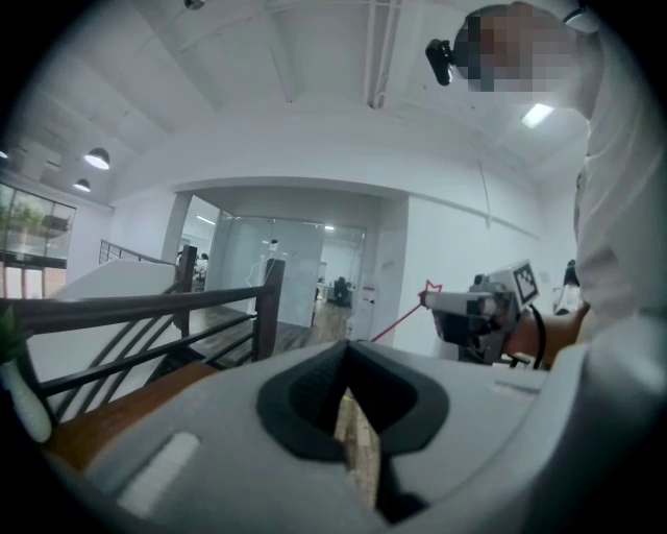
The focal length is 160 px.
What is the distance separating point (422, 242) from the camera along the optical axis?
1122 millimetres

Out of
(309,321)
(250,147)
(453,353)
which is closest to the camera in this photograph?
(453,353)

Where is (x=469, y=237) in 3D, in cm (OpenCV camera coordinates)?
(110.5, -23.8, 109.7)

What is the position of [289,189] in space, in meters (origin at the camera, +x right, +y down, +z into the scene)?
(-0.969, -1.492, 2.835)

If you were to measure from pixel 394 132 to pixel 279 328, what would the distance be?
303.9 centimetres

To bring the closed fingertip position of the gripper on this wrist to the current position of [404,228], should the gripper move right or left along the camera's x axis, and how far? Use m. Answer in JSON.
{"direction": "right", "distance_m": 0.532}

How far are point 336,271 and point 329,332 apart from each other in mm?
1559

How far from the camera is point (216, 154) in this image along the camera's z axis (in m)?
1.319

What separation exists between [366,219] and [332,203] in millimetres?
698

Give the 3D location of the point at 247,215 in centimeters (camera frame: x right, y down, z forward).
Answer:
(-186.5, -102.5, 288.1)

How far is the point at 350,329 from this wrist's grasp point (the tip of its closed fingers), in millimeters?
2504

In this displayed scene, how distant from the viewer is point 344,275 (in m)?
3.870

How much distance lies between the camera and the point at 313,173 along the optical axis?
3.991ft

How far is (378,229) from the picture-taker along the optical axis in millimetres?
2736

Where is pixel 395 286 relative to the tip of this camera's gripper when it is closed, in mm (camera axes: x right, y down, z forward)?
(469, 123, 1163)

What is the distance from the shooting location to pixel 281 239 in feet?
9.662

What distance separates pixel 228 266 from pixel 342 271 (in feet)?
8.485

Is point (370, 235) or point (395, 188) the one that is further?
point (370, 235)

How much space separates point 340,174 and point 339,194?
1773 millimetres

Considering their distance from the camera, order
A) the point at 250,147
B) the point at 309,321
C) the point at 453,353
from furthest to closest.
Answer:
the point at 309,321 > the point at 250,147 > the point at 453,353

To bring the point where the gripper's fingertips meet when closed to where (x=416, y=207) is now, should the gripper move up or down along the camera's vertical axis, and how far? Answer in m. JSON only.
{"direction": "up", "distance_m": 0.522}

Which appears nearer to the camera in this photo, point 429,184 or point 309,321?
point 429,184

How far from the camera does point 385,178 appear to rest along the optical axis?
1.167 meters

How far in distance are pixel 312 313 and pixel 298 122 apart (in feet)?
9.330

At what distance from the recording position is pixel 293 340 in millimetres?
2098

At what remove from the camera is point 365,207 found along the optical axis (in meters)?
2.886
